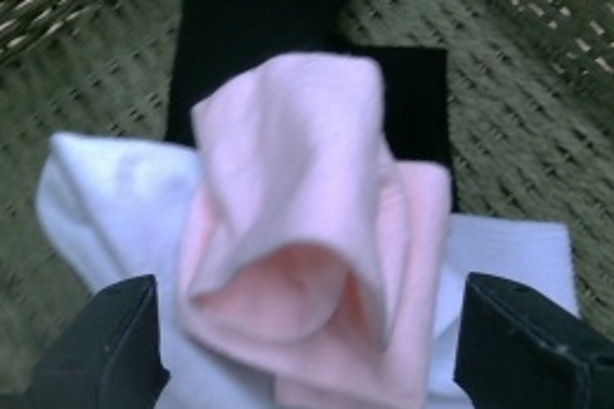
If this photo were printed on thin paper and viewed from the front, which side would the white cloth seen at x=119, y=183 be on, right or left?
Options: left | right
left

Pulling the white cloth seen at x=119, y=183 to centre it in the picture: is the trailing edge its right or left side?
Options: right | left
left

